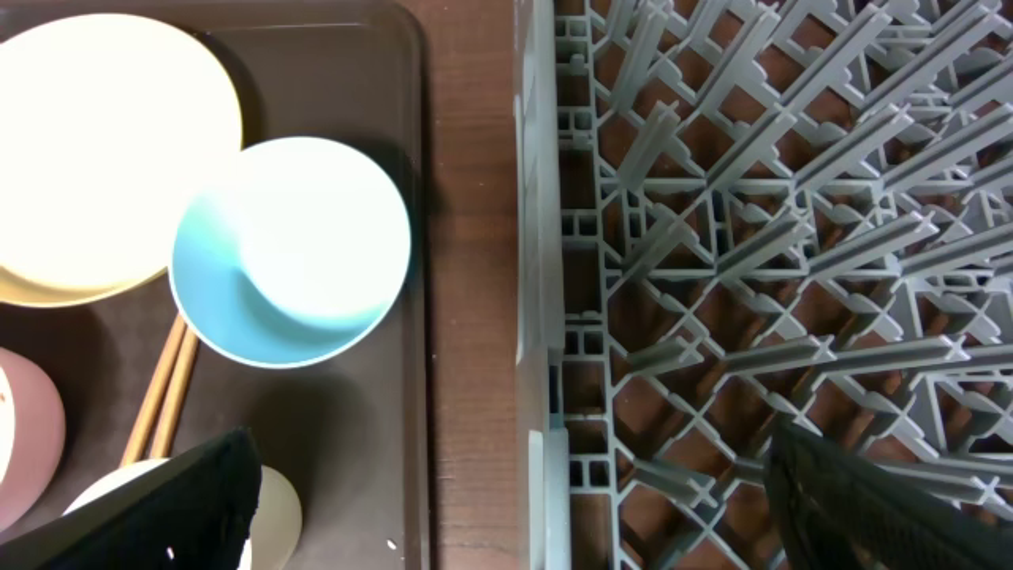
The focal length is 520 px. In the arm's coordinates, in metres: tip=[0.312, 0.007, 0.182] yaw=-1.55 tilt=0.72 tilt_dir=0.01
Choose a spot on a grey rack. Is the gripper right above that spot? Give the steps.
Grey rack: at (760, 238)
Where the gripper would land: (498, 448)
Offset right in the image ≈ 0.121 m
Offset up in the image ≈ 0.096 m
Image right, in the arm's axes = (cos(yaw), sin(yaw)) = (cos(-1.55), sin(-1.55)) = (0.021, -1.000)
Image up, in the arm's axes = (-sin(yaw), cos(yaw)) = (1.000, 0.021)
Move = offset right × image right + offset up × image up = 0.121 × (0.021, -1.000) + 0.096 × (1.000, 0.021) = (0.099, -0.119) m
New position = tip + move = (0.312, 0.007) + (0.099, -0.119) = (0.411, -0.112) m
Distance to move = √(0.099² + (-0.119)²) = 0.155 m
Lined up (within 0.02 m)? 0.155 ≥ 0.02, so no
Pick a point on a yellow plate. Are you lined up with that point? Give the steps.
Yellow plate: at (103, 151)
Where the gripper would land: (498, 448)
Offset right in the image ≈ -0.244 m
Offset up in the image ≈ 0.169 m
Image right, in the arm's axes = (cos(yaw), sin(yaw)) = (cos(-1.55), sin(-1.55)) = (0.021, -1.000)
Image up, in the arm's axes = (-sin(yaw), cos(yaw)) = (1.000, 0.021)
Move = offset right × image right + offset up × image up = -0.244 × (0.021, -1.000) + 0.169 × (1.000, 0.021) = (0.164, 0.248) m
New position = tip + move = (0.312, 0.007) + (0.164, 0.248) = (0.476, 0.255) m
Distance to move = √(0.164² + 0.248²) = 0.297 m
Lined up (within 0.02 m)? 0.297 ≥ 0.02, so no
